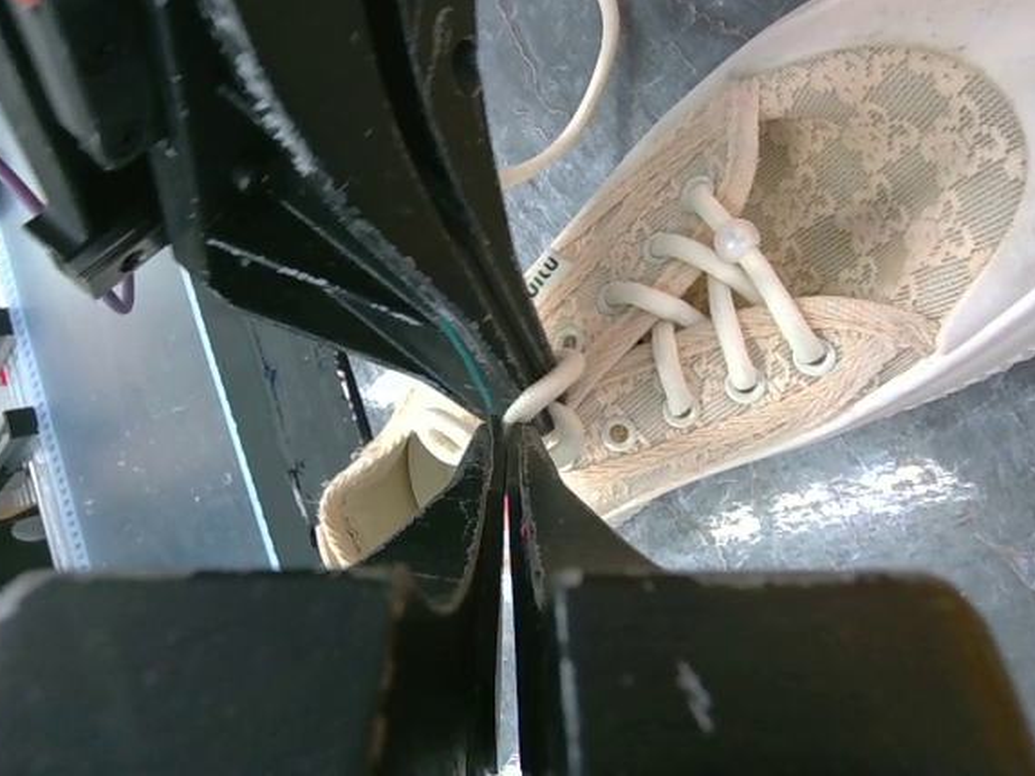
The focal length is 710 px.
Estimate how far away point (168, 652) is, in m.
0.033
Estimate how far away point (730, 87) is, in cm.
16.3
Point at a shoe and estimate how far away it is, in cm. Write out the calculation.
Pixel: (853, 226)
Opposite edges: (763, 33), (906, 409)
Apparent size = sqrt((906 - 763)^2 + (409 - 33)^2) = 402 px
Real size: about 9.0 cm
Distance from the camera = focal length * real size / apparent size = 710 * 9.0 / 402 = 15.9 cm
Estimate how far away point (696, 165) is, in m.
0.168
